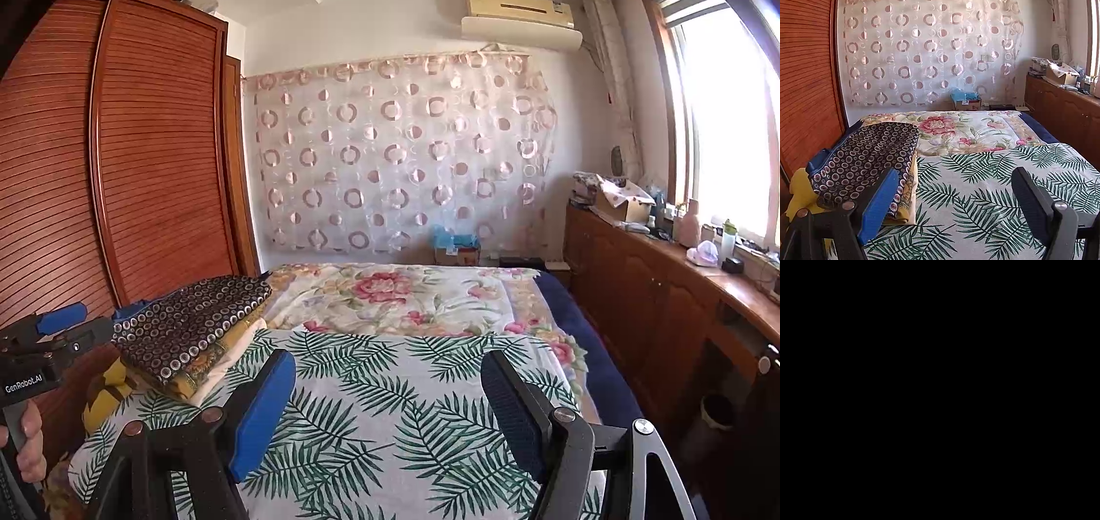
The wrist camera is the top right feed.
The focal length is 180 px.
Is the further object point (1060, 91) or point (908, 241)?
point (1060, 91)

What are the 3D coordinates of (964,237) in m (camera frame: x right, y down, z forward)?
(0.038, 0.181, 0.258)

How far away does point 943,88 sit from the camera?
6.600 ft

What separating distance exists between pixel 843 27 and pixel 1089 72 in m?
2.797

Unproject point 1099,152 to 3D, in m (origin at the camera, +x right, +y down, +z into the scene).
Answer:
(1.246, 0.190, 0.972)

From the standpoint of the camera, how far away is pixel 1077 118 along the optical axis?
1205 mm

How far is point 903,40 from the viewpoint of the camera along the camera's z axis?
1.744 meters

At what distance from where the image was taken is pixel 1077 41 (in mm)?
1355

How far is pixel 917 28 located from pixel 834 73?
1102mm

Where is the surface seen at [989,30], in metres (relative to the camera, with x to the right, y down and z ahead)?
(0.548, -1.123, 1.733)

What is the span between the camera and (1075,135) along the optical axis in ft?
4.081

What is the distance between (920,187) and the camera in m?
0.374

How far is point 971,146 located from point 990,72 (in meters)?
1.300

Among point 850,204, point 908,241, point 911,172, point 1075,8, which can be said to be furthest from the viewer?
point 1075,8

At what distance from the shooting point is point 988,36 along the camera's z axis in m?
1.758

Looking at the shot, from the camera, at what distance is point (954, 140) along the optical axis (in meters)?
1.049

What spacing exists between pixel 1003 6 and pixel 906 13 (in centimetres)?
111.7

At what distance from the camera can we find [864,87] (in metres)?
1.939

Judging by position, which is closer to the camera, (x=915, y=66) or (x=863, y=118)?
(x=863, y=118)

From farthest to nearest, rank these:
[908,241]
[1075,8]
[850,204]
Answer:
[1075,8] → [908,241] → [850,204]

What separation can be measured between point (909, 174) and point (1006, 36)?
2.014 m

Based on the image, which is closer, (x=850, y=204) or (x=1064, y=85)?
(x=850, y=204)

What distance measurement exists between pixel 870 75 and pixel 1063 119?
83.61 inches
